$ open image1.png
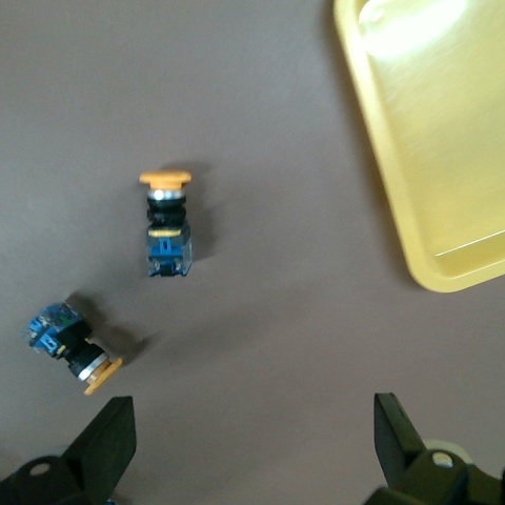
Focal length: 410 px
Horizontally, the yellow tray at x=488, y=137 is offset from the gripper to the right.
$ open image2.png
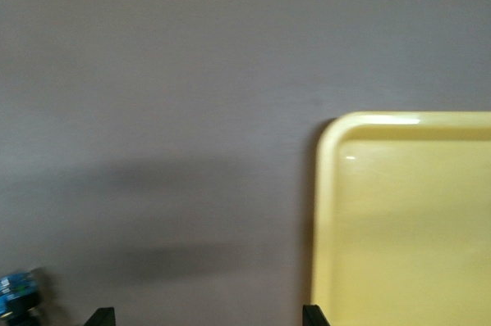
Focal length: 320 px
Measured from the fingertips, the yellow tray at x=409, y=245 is 24.3 cm away.
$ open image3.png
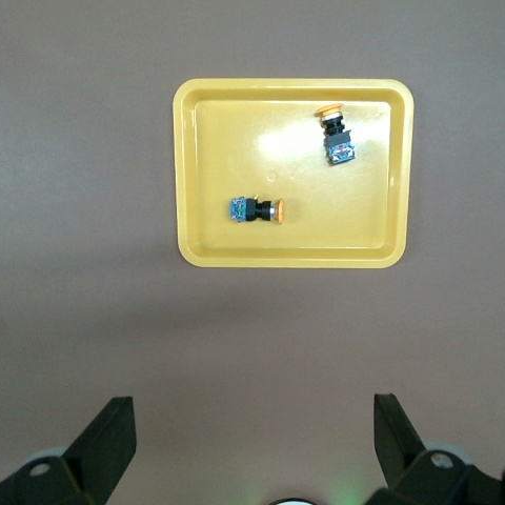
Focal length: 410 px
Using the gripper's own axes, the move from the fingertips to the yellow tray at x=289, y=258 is 2.8 cm to the right, 0.3 cm up and 44.0 cm forward.
